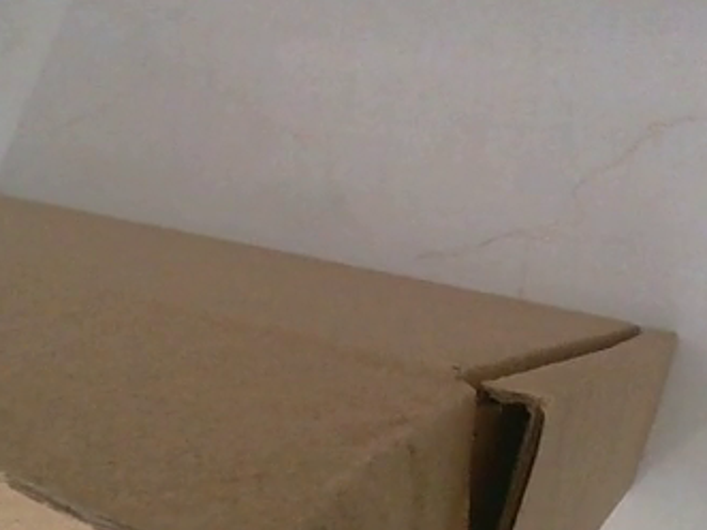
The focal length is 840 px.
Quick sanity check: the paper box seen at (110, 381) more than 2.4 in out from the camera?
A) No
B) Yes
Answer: B
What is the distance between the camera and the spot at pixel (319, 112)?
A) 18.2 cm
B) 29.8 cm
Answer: B
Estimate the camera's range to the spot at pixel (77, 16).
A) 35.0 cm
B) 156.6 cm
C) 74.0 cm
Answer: A
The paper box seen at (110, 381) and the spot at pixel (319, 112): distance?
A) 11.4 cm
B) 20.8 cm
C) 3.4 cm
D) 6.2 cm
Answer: B
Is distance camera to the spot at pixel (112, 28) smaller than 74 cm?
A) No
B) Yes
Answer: B
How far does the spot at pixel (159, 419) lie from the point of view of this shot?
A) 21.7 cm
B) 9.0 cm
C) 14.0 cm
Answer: B
